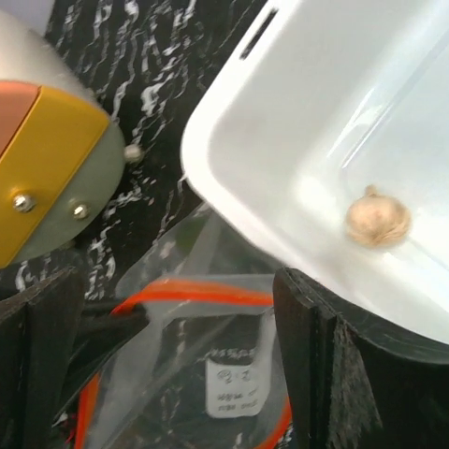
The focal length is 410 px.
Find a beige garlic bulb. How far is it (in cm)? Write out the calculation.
Location: (377, 218)
Edge pixels: (351, 204), (403, 238)
Size in the image = sqrt((403 - 351)^2 + (238 - 204)^2) = 62 px
Real size ≈ 4.8 cm
Depth = focal length * real size / size in the image = 410 * 4.8 / 62 = 31.7 cm
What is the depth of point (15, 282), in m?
0.613
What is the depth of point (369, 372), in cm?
7.0
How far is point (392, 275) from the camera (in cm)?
34.4
